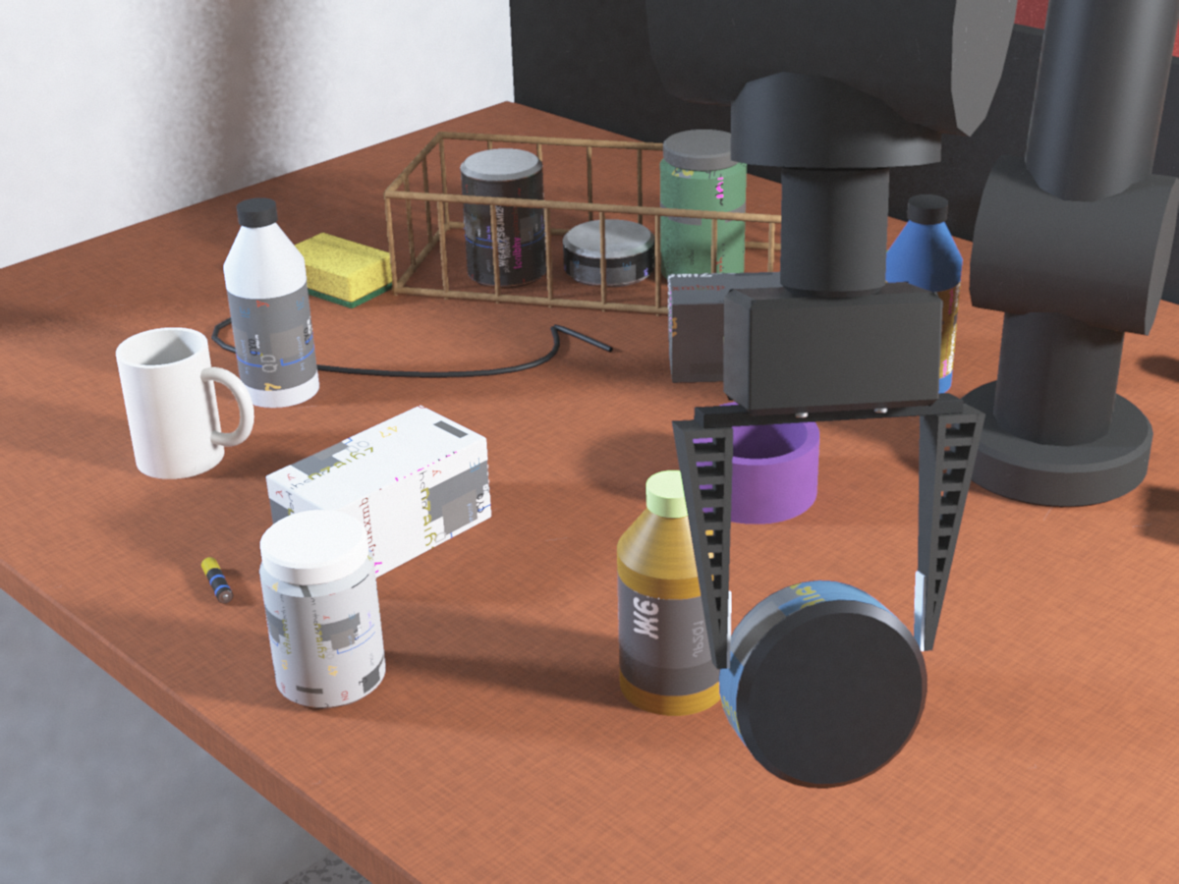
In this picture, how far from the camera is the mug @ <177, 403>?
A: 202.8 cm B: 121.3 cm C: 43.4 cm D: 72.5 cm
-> B
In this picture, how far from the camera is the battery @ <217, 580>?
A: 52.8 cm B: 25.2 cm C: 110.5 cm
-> C
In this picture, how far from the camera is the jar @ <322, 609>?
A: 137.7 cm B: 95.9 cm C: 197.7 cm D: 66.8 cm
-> B
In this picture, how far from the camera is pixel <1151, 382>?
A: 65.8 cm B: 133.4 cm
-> B
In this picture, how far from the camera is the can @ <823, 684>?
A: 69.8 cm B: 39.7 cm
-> A
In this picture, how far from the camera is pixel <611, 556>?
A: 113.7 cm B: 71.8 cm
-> A
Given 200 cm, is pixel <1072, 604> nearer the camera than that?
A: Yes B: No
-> A
